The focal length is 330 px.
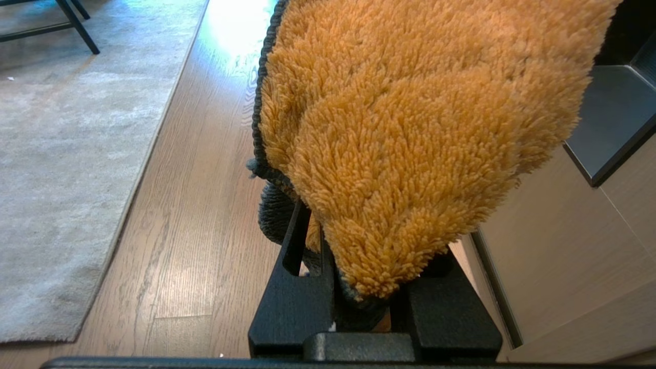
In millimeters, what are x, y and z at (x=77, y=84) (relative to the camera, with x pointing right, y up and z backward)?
(-967, 378, -1258)

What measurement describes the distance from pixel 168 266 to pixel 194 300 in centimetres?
11.8

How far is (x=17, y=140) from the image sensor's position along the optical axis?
1.063 meters

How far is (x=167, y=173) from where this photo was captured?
0.986 meters

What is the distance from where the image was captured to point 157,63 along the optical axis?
53.29 inches

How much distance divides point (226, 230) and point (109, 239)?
299 mm

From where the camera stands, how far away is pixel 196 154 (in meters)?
1.039

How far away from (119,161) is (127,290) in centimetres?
43.9

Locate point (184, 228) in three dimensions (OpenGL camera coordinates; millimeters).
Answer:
(-379, -122, -868)

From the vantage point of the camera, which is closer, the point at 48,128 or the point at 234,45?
the point at 48,128

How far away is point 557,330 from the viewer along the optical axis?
518 mm

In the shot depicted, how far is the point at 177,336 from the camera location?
0.701 metres

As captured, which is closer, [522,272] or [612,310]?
[612,310]

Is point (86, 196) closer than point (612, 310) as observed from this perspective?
No

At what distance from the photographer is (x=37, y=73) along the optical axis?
1305 mm

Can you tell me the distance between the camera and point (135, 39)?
1.477m

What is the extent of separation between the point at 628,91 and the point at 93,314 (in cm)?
116.9

